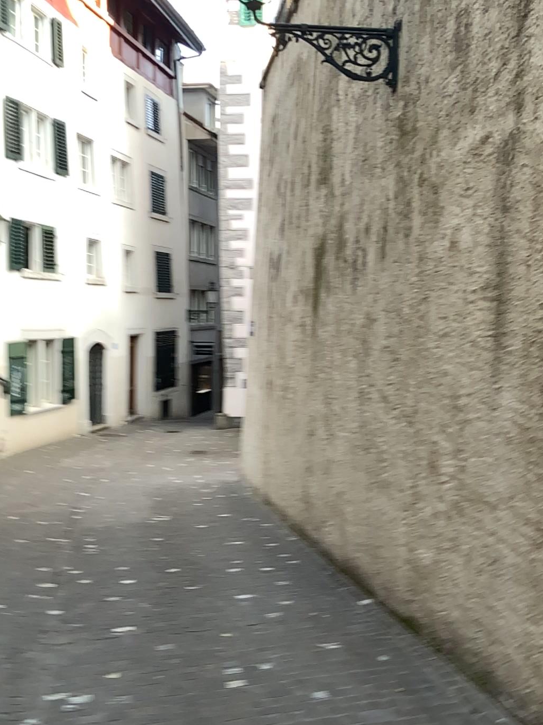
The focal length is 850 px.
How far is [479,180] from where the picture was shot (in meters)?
3.93

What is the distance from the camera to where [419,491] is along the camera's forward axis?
4.70m

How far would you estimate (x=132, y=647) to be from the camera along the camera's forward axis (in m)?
4.80

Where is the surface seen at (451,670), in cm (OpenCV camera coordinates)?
(88, 150, 418)

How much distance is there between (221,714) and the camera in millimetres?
3724

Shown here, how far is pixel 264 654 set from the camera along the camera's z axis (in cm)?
452

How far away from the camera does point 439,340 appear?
443cm

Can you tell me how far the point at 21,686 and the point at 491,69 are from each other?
3710 millimetres

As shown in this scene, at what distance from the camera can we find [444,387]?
4.34 m

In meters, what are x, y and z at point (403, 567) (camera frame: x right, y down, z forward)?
(0.77, 1.19, 4.95)

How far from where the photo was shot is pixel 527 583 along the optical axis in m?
3.30

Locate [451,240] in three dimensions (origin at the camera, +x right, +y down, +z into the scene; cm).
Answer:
(92, -62, 429)

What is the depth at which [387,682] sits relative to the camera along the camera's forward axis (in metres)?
4.01
